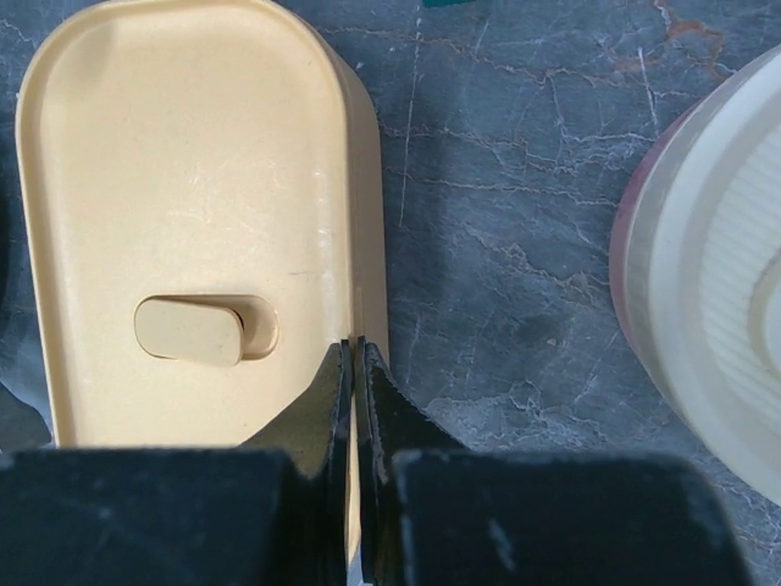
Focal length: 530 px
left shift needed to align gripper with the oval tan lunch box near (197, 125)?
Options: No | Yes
Yes

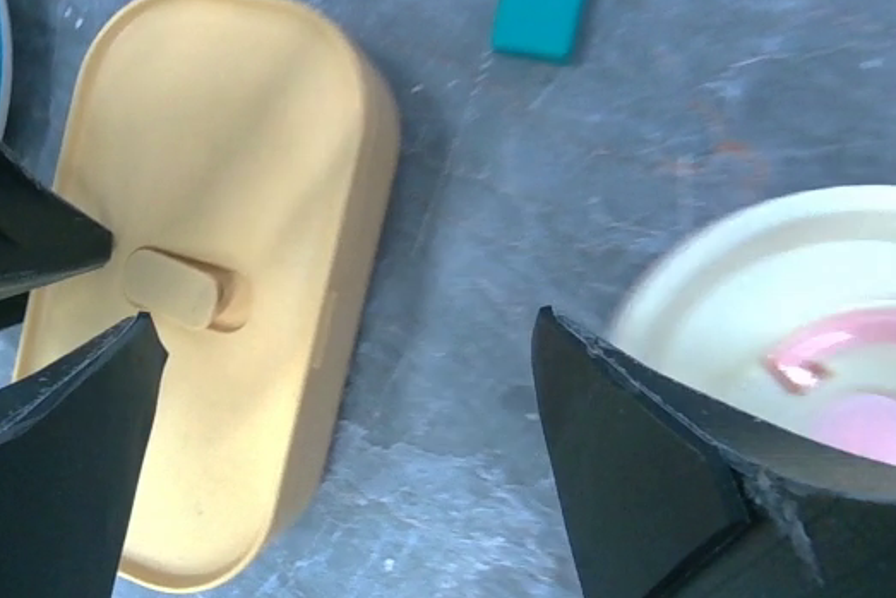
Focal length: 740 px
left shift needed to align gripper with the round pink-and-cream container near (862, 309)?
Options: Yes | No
No

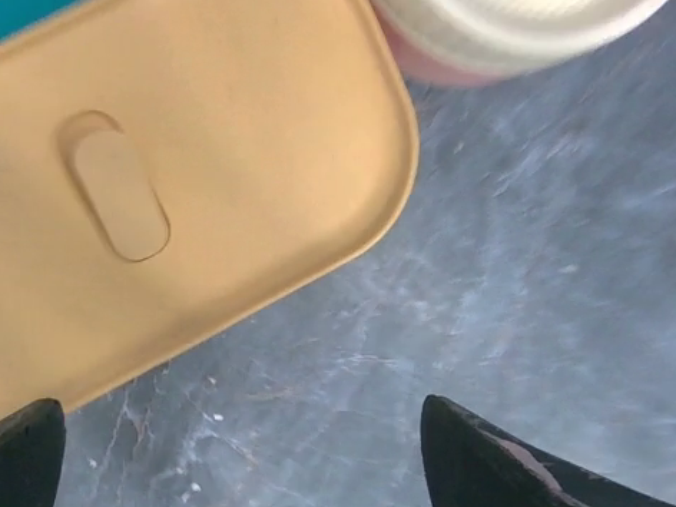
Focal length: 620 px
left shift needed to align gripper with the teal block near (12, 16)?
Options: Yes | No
Yes

